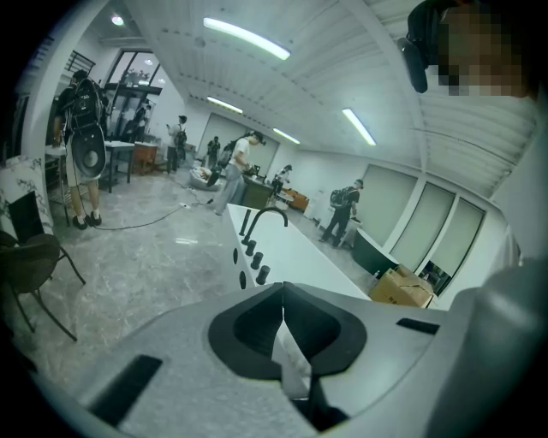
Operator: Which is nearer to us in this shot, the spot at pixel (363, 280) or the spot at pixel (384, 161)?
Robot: the spot at pixel (363, 280)
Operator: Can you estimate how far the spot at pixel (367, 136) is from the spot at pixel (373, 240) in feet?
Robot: 7.7 feet
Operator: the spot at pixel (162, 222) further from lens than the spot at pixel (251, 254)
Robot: yes
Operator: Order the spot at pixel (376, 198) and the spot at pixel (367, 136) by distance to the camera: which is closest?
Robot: the spot at pixel (367, 136)
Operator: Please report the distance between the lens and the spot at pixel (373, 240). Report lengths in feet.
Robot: 8.8 feet
